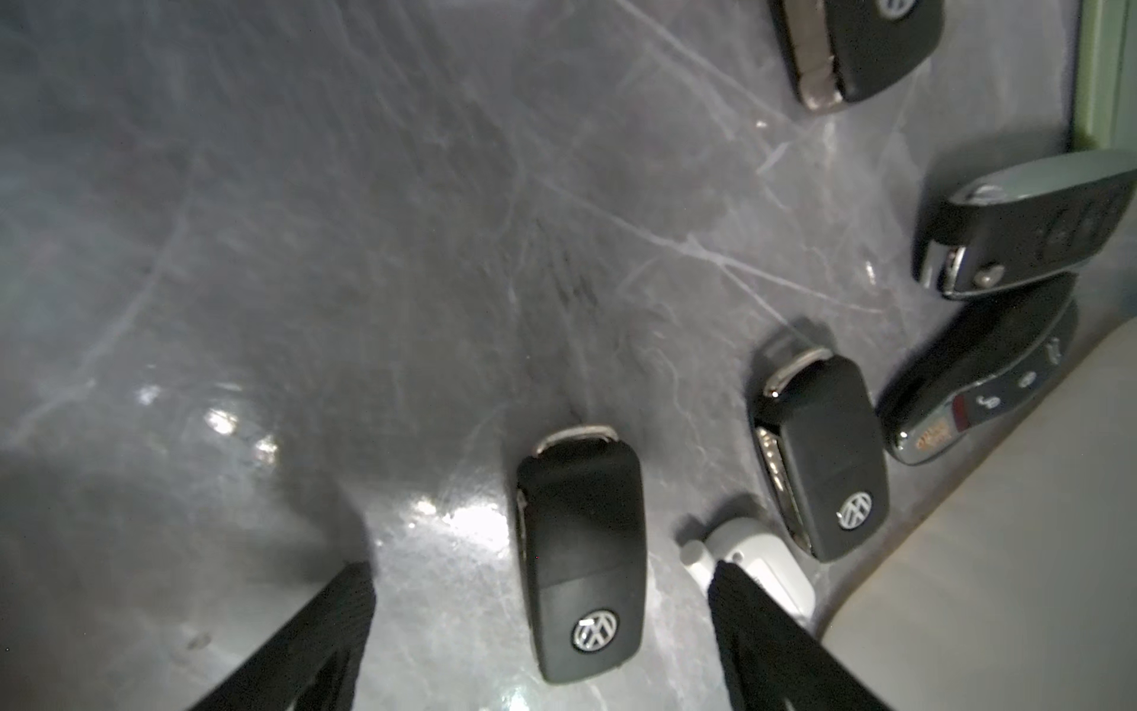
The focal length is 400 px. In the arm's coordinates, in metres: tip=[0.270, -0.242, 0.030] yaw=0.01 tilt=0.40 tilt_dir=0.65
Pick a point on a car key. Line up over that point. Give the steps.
Car key: pixel (577, 541)
Spot straight below the gripper: (545, 572)
Gap right in the image ~ 0.008 m
Gap up in the image ~ 0.007 m
Image right, in the arm's axes = (cos(yaw), sin(yaw)) = (cos(0.01), sin(0.01)) = (1.000, 0.010)
Image up, in the arm's axes = (-sin(yaw), cos(yaw)) = (-0.010, 1.000)
Move = gap right * image right + gap up * image up = 0.008 * (1.000, 0.010) + 0.007 * (-0.010, 1.000) = (0.008, 0.007) m
Goal = tip + move = (0.270, -0.242) + (0.008, 0.007) = (0.278, -0.235) m
Length of the move = sqrt(0.008**2 + 0.007**2) = 0.011 m
Already lined up (within 0.02 m)? 0.011 < 0.02, so yes
